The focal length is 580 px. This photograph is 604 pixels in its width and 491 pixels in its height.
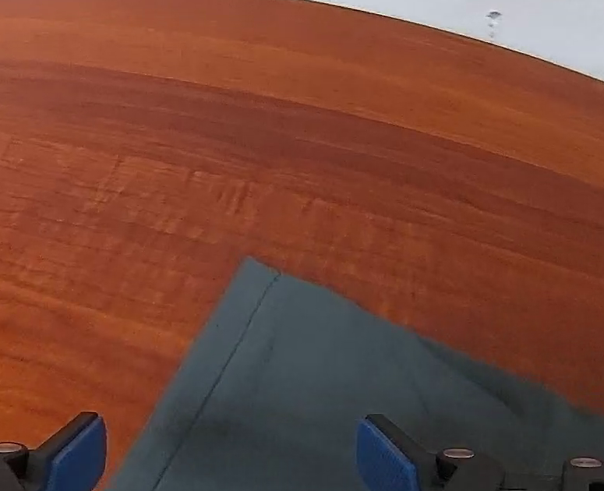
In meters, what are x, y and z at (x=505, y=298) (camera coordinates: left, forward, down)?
(-0.088, 0.240, 0.021)

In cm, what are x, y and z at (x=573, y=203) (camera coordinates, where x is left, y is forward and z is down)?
(-13.9, 27.6, -2.3)

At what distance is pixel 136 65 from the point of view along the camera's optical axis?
0.311 meters

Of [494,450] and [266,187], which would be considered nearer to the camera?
[494,450]

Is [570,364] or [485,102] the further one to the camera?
[485,102]

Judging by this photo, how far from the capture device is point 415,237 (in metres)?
0.255

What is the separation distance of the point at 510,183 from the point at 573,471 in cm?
21.2

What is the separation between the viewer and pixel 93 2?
351 millimetres

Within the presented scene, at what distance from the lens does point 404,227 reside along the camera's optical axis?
0.257 m

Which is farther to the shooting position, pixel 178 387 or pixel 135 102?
pixel 135 102

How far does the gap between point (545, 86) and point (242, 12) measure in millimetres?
193

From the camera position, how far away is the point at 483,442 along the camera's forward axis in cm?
20.1

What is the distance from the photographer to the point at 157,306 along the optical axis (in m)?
0.225

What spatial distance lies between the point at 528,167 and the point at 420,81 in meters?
0.079

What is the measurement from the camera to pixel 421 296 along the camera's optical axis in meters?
0.237

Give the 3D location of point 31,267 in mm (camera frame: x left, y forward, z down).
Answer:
(115, 230, 8)

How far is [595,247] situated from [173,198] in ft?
0.665

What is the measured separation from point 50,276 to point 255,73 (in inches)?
6.20

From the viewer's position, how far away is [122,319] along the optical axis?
22.0 centimetres

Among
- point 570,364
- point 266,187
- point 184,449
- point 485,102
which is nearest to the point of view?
point 184,449

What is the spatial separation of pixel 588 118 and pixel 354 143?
0.154m

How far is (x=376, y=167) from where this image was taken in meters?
0.277

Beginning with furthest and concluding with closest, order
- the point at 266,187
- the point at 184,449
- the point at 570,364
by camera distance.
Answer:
the point at 266,187 → the point at 570,364 → the point at 184,449
